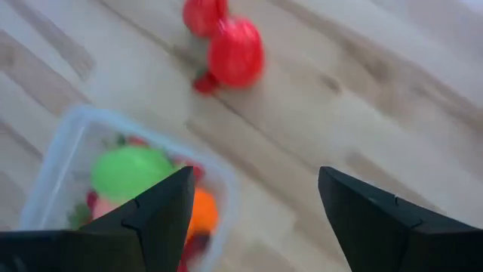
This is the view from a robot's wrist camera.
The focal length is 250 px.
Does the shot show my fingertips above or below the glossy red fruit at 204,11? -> below
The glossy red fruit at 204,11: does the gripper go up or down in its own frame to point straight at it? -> up
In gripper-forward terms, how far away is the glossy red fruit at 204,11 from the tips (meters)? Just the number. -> 0.164
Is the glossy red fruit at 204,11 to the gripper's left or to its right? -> left
